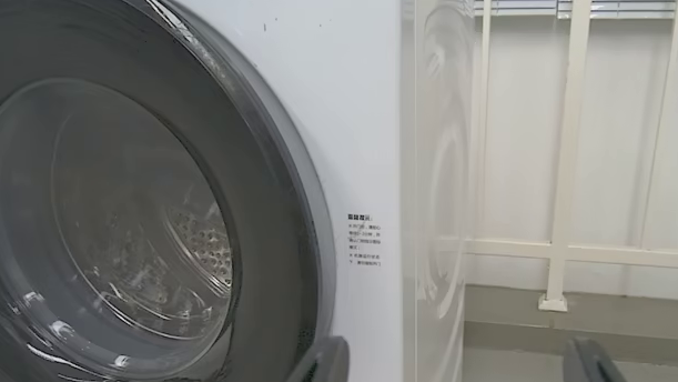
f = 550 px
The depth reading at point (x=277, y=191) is 45.5 centimetres.
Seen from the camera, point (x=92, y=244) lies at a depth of 66.0 centimetres.
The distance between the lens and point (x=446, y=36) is 61.6 centimetres.
